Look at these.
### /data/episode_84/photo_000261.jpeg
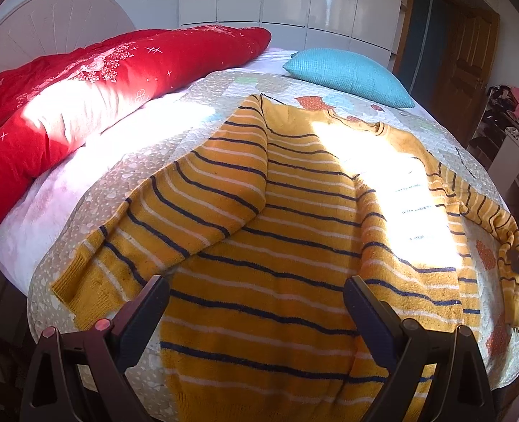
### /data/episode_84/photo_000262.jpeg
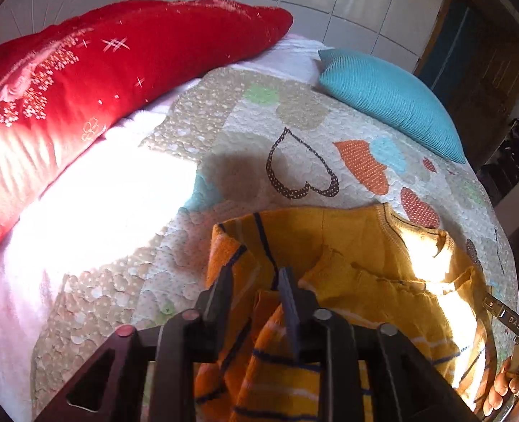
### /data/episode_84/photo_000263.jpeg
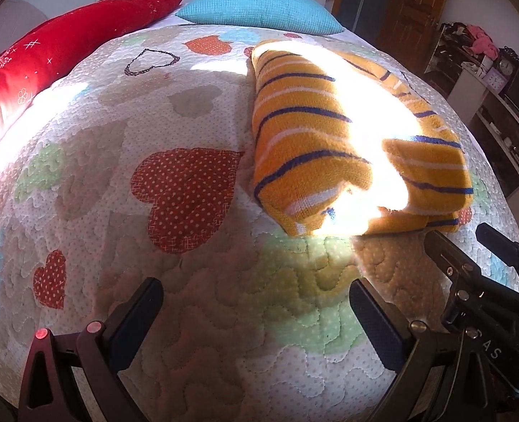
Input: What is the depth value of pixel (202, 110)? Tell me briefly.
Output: 20.6 centimeters from the camera.
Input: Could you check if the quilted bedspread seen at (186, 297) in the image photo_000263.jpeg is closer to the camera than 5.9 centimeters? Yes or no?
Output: No.
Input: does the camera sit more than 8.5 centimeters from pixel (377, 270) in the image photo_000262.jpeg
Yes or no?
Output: Yes.
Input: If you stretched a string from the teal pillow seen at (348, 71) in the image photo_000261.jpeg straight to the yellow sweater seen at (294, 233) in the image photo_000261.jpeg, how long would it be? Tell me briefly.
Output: Looks like 58.2 centimeters.
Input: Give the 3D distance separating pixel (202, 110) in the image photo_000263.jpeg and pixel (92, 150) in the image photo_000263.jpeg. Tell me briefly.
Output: 12.3 centimeters
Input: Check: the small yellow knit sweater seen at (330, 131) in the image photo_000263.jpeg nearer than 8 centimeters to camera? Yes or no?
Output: No.
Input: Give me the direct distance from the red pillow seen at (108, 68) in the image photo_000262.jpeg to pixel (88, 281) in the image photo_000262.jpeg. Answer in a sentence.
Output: My estimate is 25.5 centimeters.
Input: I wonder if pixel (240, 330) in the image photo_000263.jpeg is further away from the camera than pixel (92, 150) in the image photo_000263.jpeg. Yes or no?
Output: No.
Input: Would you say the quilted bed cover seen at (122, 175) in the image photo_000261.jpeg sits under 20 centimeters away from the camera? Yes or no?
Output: No.
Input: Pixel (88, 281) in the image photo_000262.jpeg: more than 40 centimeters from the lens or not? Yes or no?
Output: No.
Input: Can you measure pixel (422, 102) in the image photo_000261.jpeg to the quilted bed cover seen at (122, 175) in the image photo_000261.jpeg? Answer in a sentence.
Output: That's roughly 367.5 centimeters.
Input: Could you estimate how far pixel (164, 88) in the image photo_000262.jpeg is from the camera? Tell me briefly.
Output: Looks like 31.0 centimeters.
